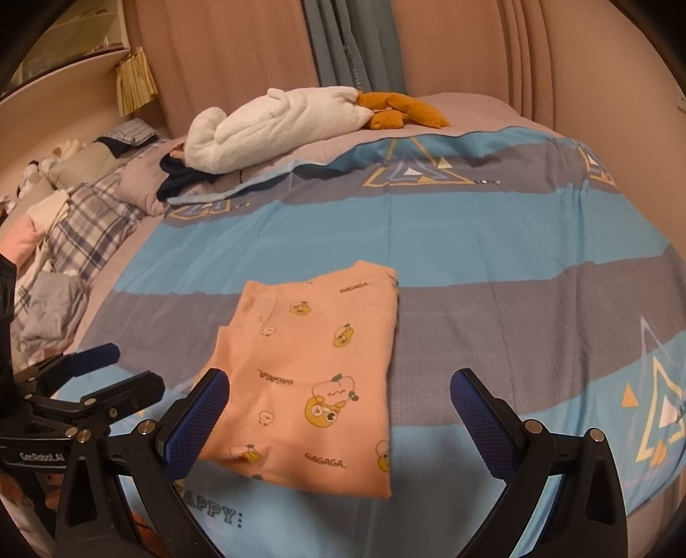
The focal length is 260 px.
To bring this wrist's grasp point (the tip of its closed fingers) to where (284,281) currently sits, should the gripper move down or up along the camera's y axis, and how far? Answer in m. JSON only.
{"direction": "up", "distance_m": 0.056}

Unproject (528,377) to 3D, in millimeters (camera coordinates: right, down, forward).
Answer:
(176, 78, 196)

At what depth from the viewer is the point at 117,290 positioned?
45.7cm

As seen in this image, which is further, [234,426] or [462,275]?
[462,275]

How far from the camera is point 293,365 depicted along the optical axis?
0.244 meters

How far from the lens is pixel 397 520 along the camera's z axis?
0.474ft

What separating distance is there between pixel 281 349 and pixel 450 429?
6.69 inches

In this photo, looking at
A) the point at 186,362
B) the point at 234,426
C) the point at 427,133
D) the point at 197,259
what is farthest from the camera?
the point at 427,133

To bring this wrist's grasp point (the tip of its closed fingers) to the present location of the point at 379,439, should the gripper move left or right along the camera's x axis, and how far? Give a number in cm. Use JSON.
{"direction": "right", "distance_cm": 2.6}

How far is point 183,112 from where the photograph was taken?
111.8cm

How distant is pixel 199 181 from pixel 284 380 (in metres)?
0.754

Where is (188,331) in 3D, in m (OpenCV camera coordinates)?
(-0.223, 0.052, 0.334)

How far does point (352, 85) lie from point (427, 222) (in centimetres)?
111.2

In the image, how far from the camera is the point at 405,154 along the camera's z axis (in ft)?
1.813

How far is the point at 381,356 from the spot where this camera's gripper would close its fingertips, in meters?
0.092

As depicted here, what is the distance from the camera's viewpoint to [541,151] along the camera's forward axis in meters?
0.438

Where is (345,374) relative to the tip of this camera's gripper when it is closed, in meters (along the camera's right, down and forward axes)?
(0.002, 0.030, 0.087)

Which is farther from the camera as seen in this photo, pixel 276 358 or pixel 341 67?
pixel 341 67

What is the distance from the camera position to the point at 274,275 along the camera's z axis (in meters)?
0.380

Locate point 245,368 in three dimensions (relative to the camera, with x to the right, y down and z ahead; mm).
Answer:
(-85, 64, 217)

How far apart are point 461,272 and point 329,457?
260 mm

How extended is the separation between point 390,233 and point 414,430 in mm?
290

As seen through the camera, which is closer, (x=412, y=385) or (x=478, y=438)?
(x=478, y=438)

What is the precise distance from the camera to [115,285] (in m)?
0.470

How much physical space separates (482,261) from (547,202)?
0.257 m

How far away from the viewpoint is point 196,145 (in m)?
0.566

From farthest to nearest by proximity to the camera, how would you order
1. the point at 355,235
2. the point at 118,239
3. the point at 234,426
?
the point at 118,239 → the point at 355,235 → the point at 234,426
